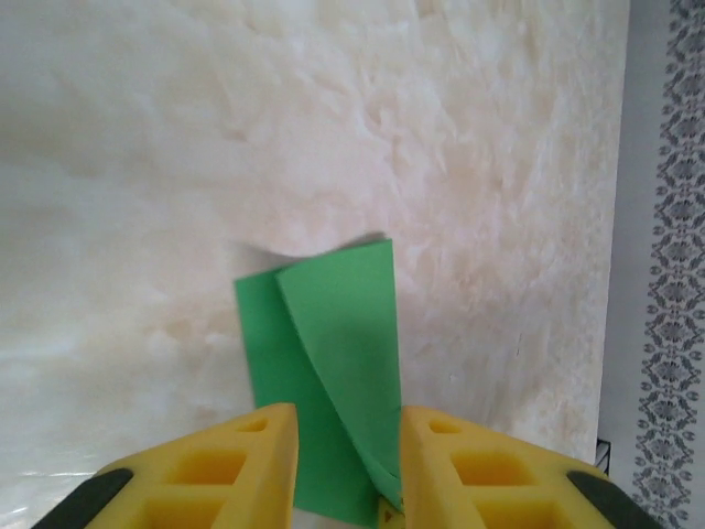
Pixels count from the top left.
Camera view: the green sheet at x=320, y=314 left or right of the gripper? Should be left.
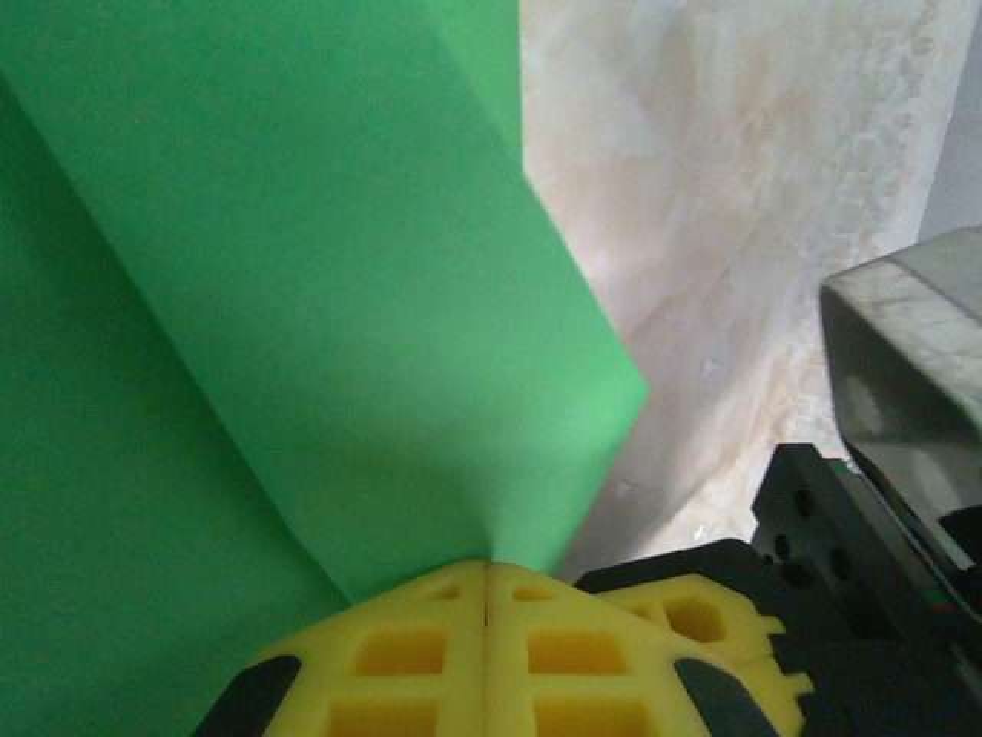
Camera view: the green paper at x=151, y=567 left or right of the gripper? Should be left.
